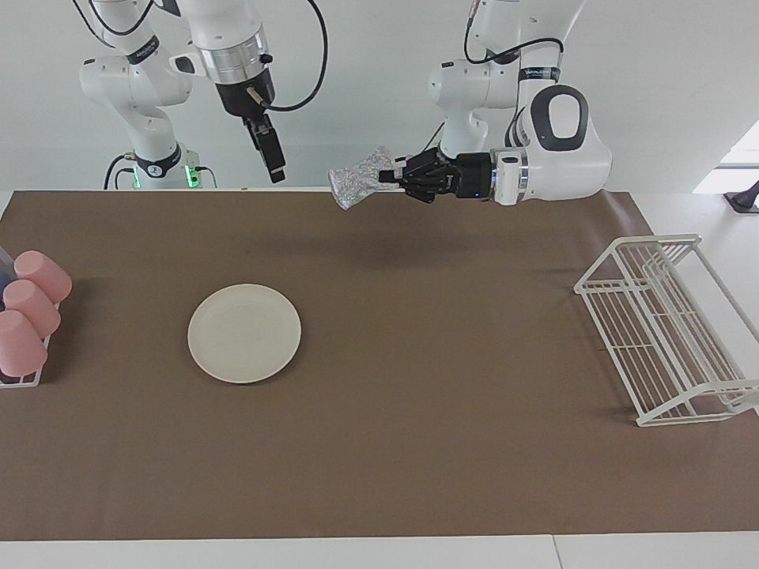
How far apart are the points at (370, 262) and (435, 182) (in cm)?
34.6
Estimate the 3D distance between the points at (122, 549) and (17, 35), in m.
1.531
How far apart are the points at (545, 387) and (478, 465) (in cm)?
21.6
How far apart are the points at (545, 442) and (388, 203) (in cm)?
64.9
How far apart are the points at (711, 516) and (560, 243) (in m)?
0.604
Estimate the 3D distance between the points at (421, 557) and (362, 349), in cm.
37.7
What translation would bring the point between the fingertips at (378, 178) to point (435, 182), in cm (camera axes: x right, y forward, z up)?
8.9, -3.4, -1.3
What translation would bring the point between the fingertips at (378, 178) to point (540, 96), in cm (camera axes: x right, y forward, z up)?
24.4, -6.9, 11.5
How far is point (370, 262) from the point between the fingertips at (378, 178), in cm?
31.4
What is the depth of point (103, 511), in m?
0.804
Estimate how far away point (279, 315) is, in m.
1.021
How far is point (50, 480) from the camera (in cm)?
82.7
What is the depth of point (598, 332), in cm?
100.6
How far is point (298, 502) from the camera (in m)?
0.817
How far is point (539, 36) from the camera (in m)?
0.833
